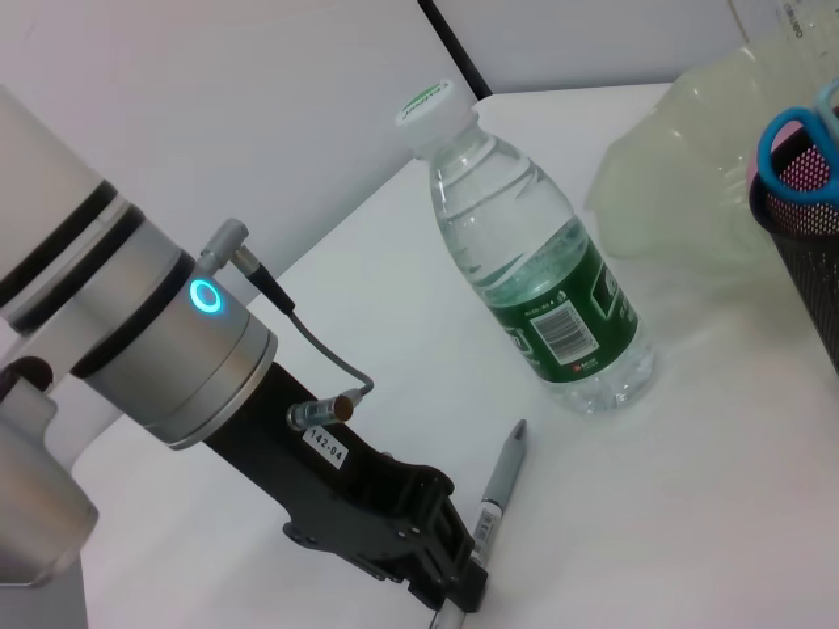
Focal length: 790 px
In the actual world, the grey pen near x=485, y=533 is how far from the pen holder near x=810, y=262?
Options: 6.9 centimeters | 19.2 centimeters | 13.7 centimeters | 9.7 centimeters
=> 19.2 centimeters
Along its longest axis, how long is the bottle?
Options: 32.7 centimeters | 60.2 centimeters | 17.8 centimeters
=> 17.8 centimeters
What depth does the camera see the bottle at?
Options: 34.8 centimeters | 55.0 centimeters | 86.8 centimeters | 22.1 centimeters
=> 34.8 centimeters
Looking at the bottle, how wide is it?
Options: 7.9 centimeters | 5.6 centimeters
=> 5.6 centimeters
